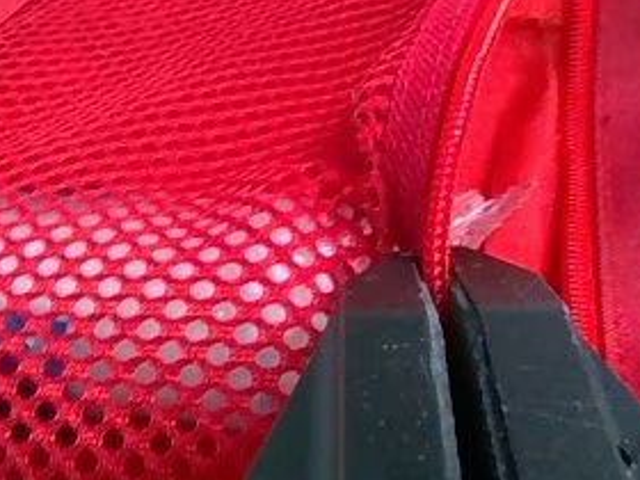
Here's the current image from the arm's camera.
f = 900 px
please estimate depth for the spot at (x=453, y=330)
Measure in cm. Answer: about 7.9 cm
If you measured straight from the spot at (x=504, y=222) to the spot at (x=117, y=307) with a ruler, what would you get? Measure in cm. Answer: about 6.0 cm
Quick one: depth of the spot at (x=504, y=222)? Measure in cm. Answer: about 13.6 cm
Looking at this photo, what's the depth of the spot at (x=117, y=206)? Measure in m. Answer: about 0.119 m
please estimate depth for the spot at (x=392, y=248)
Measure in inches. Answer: about 4.1 in
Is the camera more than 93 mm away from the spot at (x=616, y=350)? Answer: yep
